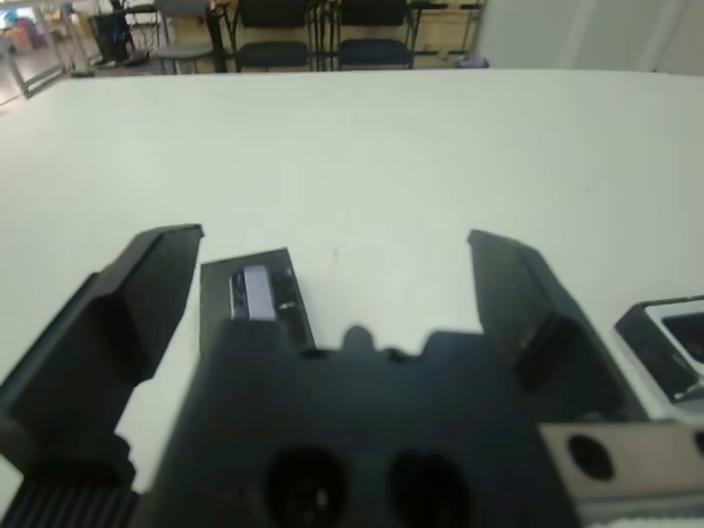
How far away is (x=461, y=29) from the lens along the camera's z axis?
2.37 metres

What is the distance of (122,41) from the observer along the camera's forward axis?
306.7cm

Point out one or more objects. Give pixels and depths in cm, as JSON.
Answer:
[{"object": "lid", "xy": [255, 294], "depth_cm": 17.7}]

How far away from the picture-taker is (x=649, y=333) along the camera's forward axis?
0.552 feet

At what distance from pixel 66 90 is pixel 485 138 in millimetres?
701

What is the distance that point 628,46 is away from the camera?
80.17 inches

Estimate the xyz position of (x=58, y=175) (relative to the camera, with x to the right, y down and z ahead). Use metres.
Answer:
(-0.292, -0.096, 0.342)

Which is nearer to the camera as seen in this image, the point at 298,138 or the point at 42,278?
the point at 42,278

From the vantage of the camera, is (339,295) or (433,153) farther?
(433,153)

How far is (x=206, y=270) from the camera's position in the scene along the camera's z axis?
19.1 centimetres

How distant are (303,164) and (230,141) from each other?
11.3 cm

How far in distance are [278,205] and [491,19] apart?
2773 millimetres

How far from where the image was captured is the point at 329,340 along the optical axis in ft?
0.61

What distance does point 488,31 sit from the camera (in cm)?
225.3

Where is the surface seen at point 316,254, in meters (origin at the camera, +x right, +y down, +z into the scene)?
(-0.012, -0.008, 0.239)

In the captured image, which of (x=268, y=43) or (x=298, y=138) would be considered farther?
(x=268, y=43)

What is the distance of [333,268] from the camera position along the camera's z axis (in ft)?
0.75

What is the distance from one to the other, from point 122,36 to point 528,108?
3.99 m
